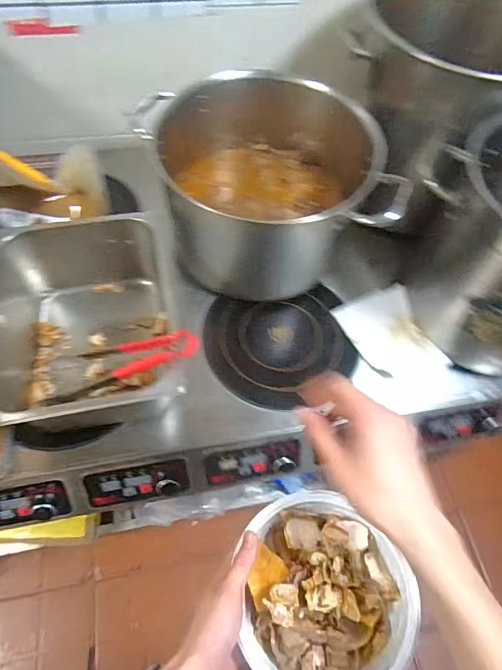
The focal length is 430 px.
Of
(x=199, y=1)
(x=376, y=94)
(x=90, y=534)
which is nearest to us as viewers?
(x=376, y=94)

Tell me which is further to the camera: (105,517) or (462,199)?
(105,517)

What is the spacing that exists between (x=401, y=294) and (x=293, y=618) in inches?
22.20

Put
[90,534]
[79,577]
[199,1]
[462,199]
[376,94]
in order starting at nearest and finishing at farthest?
1. [462,199]
2. [376,94]
3. [199,1]
4. [90,534]
5. [79,577]

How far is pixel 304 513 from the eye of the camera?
1.524 feet

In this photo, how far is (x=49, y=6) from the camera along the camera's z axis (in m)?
0.77

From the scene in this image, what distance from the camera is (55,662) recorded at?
3.990 ft

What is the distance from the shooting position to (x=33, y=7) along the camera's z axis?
77.0 cm

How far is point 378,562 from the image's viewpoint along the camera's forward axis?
44.1cm

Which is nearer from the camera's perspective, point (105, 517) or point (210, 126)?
point (210, 126)

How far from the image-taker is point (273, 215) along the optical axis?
77.3 cm

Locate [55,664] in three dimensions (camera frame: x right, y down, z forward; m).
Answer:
(-0.549, 0.924, 1.214)

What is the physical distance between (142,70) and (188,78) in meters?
0.10

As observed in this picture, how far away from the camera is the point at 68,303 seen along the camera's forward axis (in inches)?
30.88

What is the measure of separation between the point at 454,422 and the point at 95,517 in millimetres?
954

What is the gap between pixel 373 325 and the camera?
78.9 cm

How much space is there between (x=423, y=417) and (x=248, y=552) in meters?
0.44

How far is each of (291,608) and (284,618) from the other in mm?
13

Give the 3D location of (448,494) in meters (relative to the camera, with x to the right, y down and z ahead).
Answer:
(0.672, 0.541, 1.484)

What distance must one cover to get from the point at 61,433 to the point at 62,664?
1.02 metres

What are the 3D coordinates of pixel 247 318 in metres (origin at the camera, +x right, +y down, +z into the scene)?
(-0.006, -0.031, 0.778)

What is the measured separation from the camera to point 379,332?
784 millimetres
